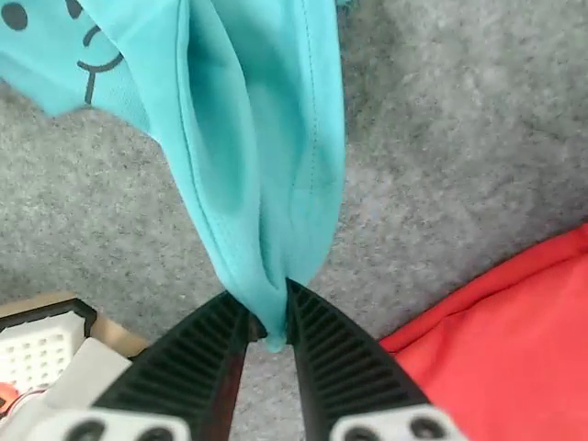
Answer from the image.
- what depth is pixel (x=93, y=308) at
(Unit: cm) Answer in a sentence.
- The depth is 24.6 cm.
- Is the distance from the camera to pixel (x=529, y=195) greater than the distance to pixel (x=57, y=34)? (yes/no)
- Yes.
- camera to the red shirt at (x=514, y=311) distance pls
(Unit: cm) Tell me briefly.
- Approximately 22.2 cm.
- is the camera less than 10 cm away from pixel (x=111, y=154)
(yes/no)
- No.
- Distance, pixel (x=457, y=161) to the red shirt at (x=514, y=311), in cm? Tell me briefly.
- About 8.7 cm, straight-line.
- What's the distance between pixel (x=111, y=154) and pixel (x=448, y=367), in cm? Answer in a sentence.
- They're about 21.8 cm apart.
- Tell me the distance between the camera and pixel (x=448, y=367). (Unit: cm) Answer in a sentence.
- The depth is 24.1 cm.
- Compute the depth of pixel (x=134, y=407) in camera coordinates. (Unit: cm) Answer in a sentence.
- It's roughly 7.9 cm from the lens.
